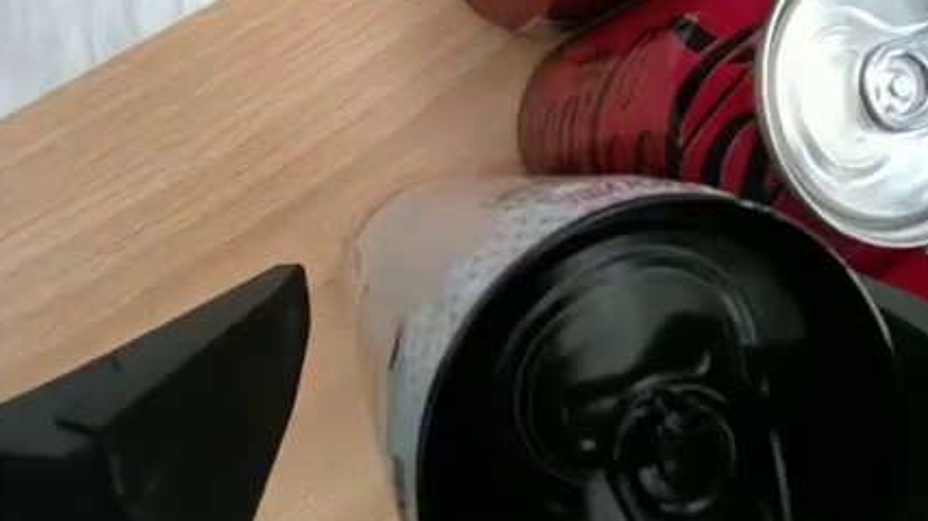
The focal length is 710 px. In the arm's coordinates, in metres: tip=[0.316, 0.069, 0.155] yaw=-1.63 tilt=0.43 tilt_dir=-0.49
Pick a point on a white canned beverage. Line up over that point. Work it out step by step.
White canned beverage: pixel (642, 387)
Spot straight below the gripper: (557, 308)
Offset right in the image ≈ -0.001 m
Offset up in the image ≈ -0.004 m
Image right, in the arm's axes = (cos(yaw), sin(yaw)) = (cos(-1.63), sin(-1.63)) = (-0.059, -0.998)
Image up, in the arm's axes = (-sin(yaw), cos(yaw)) = (0.998, -0.059)
Move = offset right × image right + offset up × image up = -0.001 × (-0.059, -0.998) + (-0.004) × (0.998, -0.059) = (-0.004, 0.001) m
New position = tip + move = (0.316, 0.069) + (-0.004, 0.001) = (0.312, 0.070) m
Distance to move = √((-0.004)² + 0.001²) = 0.004 m
Lined up before moving (within 0.02 m)? 0.004 < 0.02, so yes
